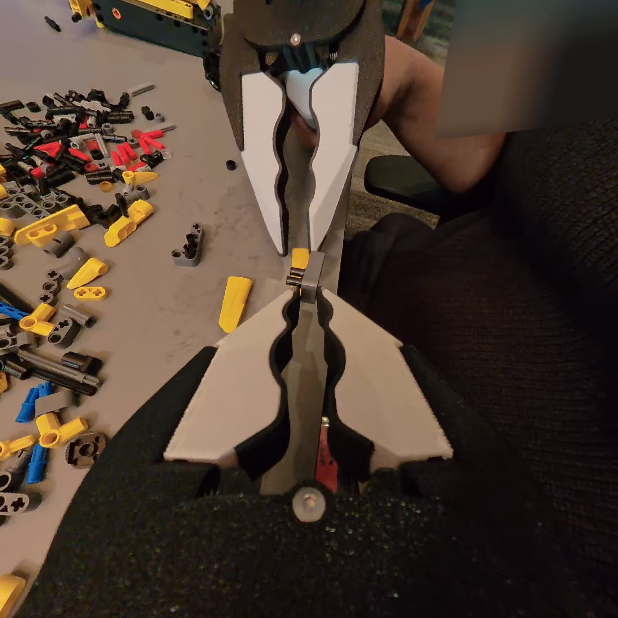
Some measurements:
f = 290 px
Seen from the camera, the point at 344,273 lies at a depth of 10 inches.
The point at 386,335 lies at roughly 4 inches from the camera.
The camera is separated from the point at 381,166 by 16 inches.
